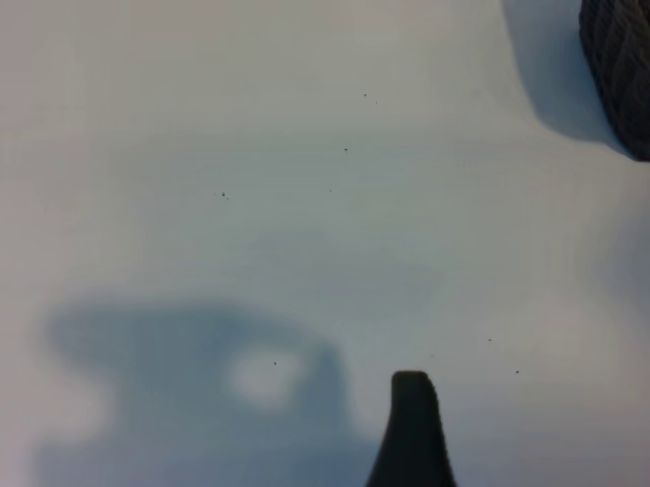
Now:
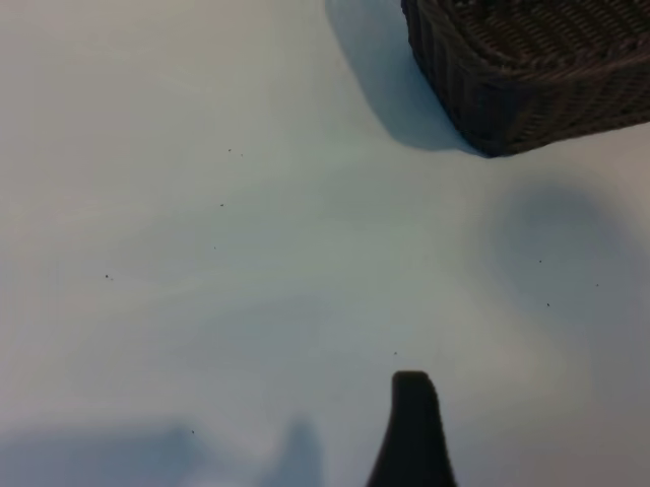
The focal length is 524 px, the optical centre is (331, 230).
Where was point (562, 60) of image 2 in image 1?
out of view
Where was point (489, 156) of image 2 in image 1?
[638, 159]
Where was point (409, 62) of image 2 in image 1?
[572, 40]
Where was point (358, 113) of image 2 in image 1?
[504, 86]
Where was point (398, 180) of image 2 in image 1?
[533, 166]
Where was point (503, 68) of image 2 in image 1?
out of view
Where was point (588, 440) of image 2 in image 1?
out of view
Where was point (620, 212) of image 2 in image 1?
out of view
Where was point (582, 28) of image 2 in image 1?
out of view
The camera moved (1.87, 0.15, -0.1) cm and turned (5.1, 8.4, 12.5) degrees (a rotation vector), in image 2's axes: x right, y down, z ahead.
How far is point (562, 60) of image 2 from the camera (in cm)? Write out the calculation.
Same point in image 1: out of view, so can't triangulate
Depth ≈ 22.9 cm
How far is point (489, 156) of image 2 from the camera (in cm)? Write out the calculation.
Same point in image 1: (638, 159)
Lens distortion: small
Without the rotation = (638, 159) rotated by (-5.1, -8.4, -12.5) degrees = (524, 157)
Parallax in x = 524 - 489 = 35 px
Pixels from centre = 524 - 331 = 193 px
Depth = (focal length * move right - pixels from centre * move ahead) / parallax = (524 * 1.87 - 193 * (-0.1)) / 35 = (979.88 - (-19.3)) / 35 = 999.18 / 35 = 28.5 cm
